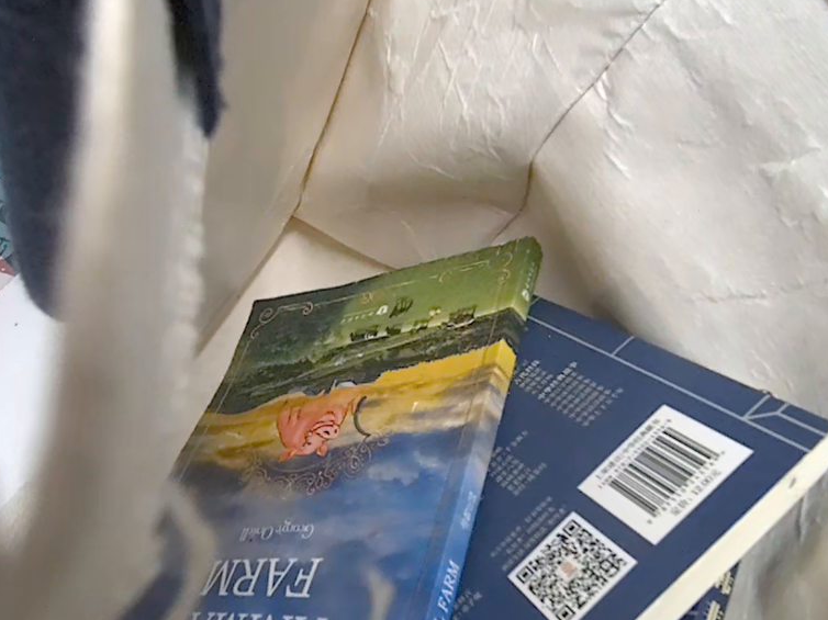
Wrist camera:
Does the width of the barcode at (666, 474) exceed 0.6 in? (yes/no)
Yes.

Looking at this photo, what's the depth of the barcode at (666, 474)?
That's 19.8 cm.

